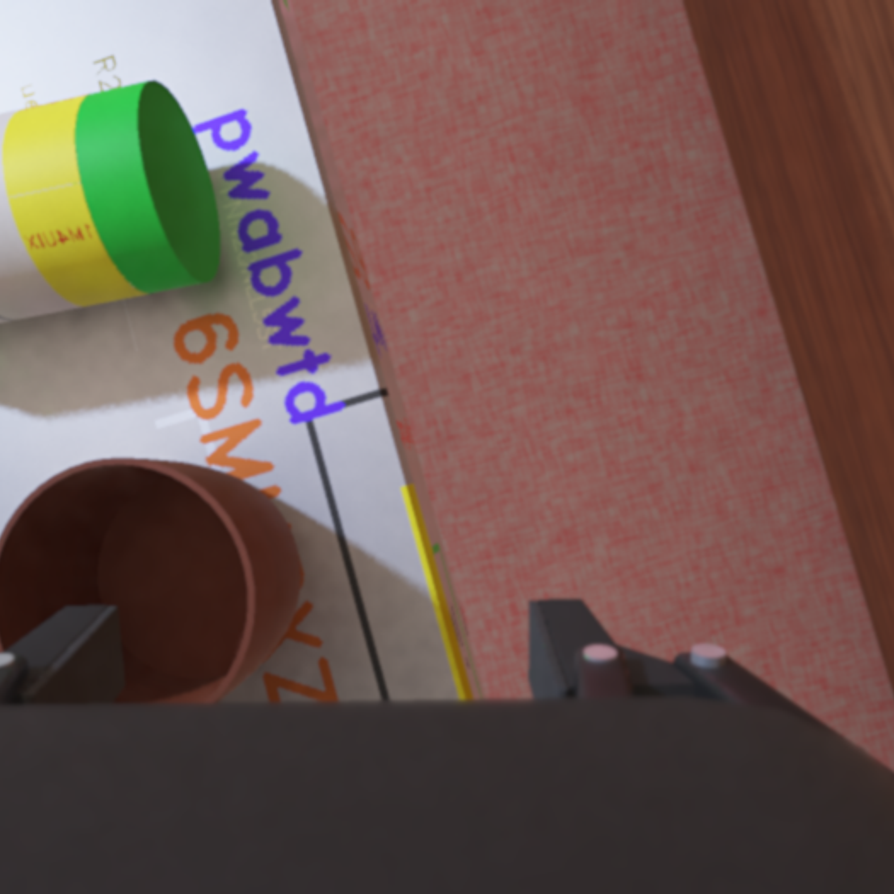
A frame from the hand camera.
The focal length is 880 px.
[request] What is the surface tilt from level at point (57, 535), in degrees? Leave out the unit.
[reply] 88
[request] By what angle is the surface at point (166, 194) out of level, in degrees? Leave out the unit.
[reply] 90
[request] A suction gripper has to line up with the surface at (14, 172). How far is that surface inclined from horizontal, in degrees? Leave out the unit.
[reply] 2
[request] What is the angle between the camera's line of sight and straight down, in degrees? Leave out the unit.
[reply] 6
